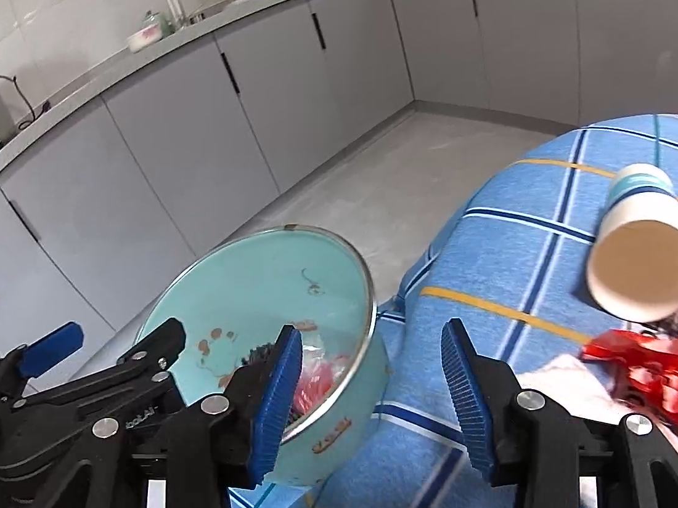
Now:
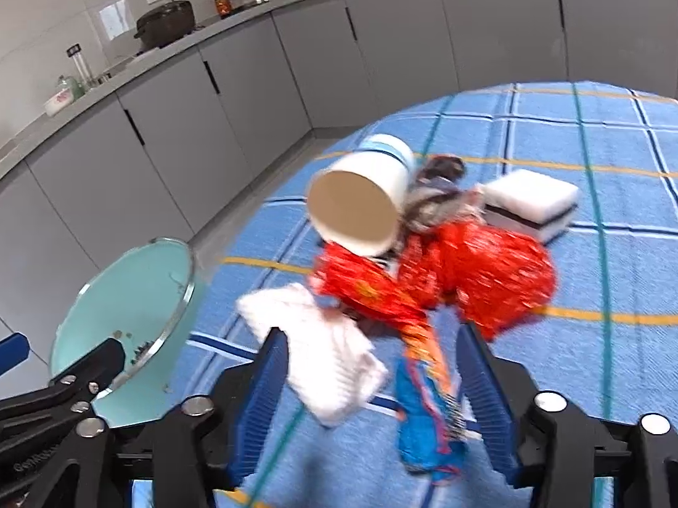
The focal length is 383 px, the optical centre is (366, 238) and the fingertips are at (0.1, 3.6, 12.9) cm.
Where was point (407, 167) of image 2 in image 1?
out of view
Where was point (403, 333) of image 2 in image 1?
out of view
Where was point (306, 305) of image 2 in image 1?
[606, 397]
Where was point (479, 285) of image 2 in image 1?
out of view
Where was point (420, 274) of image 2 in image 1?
out of view
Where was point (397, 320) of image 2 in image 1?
out of view
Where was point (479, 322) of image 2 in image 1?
out of view
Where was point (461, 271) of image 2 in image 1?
out of view
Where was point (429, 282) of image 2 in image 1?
out of view
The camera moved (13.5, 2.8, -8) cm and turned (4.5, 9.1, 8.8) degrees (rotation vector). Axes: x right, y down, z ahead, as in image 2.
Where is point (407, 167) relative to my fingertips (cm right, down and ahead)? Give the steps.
Same point in image 1: out of view, so can't triangulate
Depth ≈ 28.2 cm
Right of the camera = (x - centre x) × depth / focal length = (407 - 366) × 28.2 / 383 = 3.0 cm
Down from the camera = (y - centre y) × depth / focal length = (167 - 238) × 28.2 / 383 = -5.2 cm
From the fingertips = (right, down, depth) - fingertips = (3.0, -5.2, 28.2) - (0.1, 3.6, 12.9) = (2.9, -8.8, 15.3) cm
If I closed now, would that point be between the fingertips? no
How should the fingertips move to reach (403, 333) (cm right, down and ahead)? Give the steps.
Same point in image 1: out of view, so can't triangulate
Depth ≈ 20.7 cm
Right of the camera ≈ 2.1 cm
Down from the camera ≈ 5.3 cm
From the fingertips = (right, down, depth) - fingertips = (2.1, 5.3, 20.7) - (0.1, 3.6, 12.9) = (2.0, 1.7, 7.8) cm
If I closed now, would that point be between the fingertips? no
